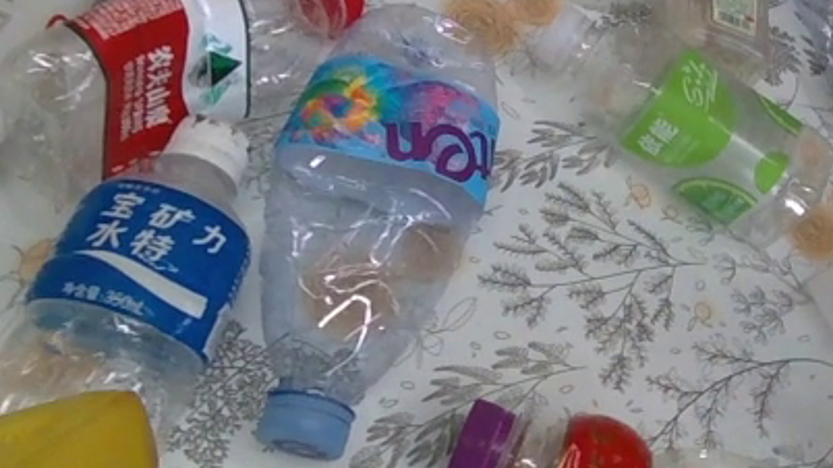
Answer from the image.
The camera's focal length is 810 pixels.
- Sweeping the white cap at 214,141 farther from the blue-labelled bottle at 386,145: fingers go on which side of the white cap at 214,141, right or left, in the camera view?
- right
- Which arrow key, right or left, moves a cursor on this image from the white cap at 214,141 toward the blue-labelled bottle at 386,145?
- right
